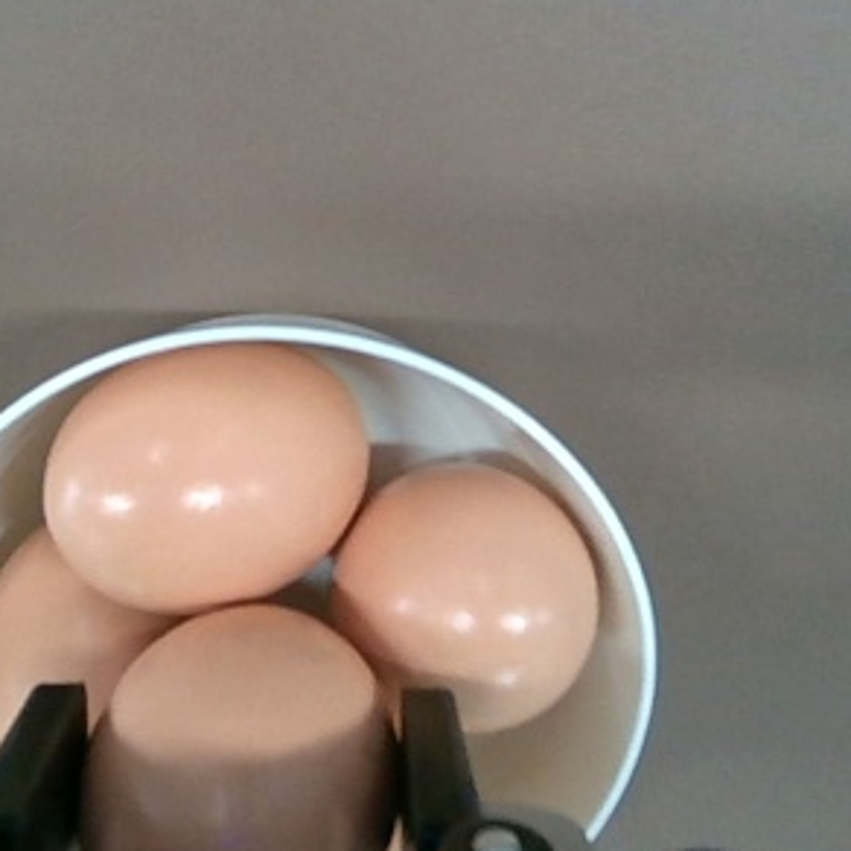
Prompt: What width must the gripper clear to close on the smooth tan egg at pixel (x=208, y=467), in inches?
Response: I'd put it at 1.9 in.

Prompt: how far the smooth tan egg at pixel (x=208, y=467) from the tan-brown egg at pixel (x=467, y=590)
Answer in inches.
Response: Close to 1.6 in.

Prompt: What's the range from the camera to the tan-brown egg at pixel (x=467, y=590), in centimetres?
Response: It's roughly 16.4 cm from the lens.

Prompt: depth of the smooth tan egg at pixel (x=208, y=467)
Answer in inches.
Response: Roughly 6.3 in.

